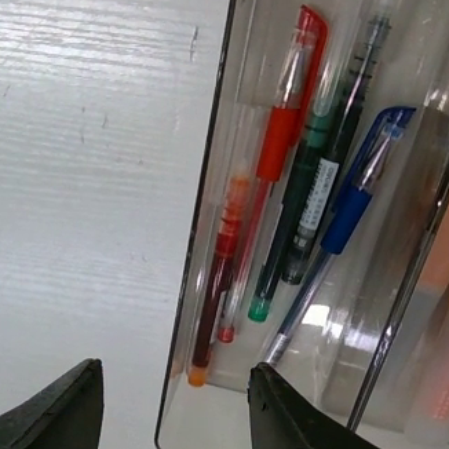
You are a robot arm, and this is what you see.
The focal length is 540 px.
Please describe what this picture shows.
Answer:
The picture shows several pens of different colors lying in a clear container beside a light-colored surface, with two dark gripper fingers visible at the bottom edge.
Camera distance of the dark pen at <321, 170>? I need it in cm.
Answer:
22.1 cm
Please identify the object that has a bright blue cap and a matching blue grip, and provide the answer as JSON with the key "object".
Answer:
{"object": "pen"}
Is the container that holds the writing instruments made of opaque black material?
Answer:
No, the container is transparent.
Looking at the image, how far left or right of the fingertips is the dark pen at <321, 170>? I need it in cm.
Answer:
5.7 cm right
Looking at the image, how far left or right of the fingertips is the blue pen at <349, 211>? I need it in cm.
Answer:
6.9 cm right
